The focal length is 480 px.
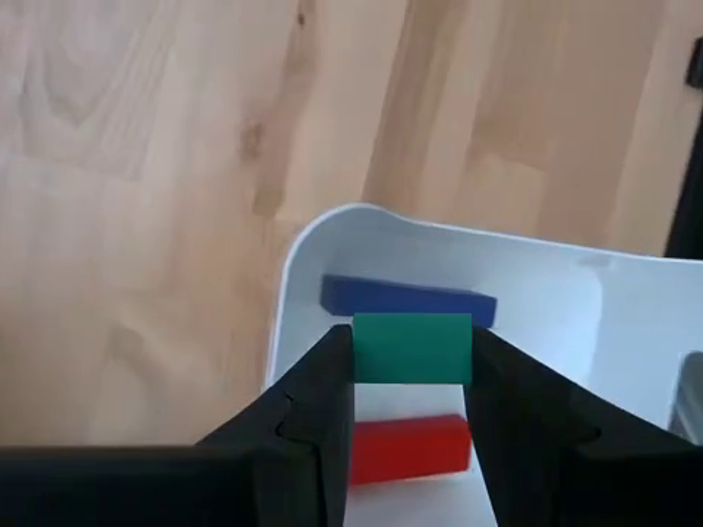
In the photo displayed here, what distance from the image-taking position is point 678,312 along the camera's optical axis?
0.681 ft

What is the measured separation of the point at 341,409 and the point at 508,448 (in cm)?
2.8

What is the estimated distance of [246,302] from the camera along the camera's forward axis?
0.697 ft

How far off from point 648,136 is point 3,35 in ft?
0.999

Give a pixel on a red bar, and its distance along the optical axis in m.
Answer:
(409, 447), 0.222 m

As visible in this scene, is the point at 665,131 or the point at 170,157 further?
the point at 665,131

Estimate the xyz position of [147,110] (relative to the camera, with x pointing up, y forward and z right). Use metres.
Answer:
(0.062, 0.193, -0.083)

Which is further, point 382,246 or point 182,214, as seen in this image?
point 382,246

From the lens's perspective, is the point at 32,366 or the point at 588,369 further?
the point at 588,369

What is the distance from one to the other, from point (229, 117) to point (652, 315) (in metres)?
0.214

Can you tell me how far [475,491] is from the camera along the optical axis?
22.8 cm

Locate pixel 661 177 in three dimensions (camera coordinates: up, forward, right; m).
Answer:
(0.048, 0.263, 0.174)

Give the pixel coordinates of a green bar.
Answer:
[413,349]

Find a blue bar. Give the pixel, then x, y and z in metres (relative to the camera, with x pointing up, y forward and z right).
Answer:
[406,297], at (-0.016, 0.226, 0.026)

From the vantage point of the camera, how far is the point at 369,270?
225 mm

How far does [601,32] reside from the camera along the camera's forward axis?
0.797 feet

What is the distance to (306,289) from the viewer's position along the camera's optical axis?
217mm

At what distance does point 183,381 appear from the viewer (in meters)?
0.210

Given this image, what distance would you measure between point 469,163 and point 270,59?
4.10 inches

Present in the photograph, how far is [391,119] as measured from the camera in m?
0.220
